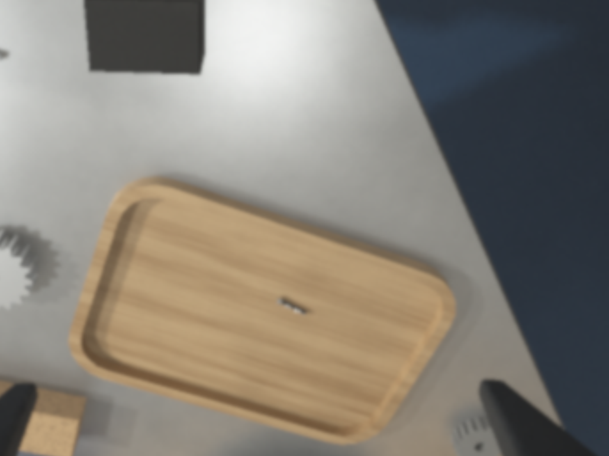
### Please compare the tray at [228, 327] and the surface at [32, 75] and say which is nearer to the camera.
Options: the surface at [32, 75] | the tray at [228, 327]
the surface at [32, 75]

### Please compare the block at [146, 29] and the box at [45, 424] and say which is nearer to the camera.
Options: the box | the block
the block

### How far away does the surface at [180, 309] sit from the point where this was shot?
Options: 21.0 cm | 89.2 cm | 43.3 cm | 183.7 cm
43.3 cm

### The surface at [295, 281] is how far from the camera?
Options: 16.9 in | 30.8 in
16.9 in

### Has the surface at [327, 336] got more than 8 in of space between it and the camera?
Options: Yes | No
Yes

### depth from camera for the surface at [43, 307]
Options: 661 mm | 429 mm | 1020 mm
429 mm

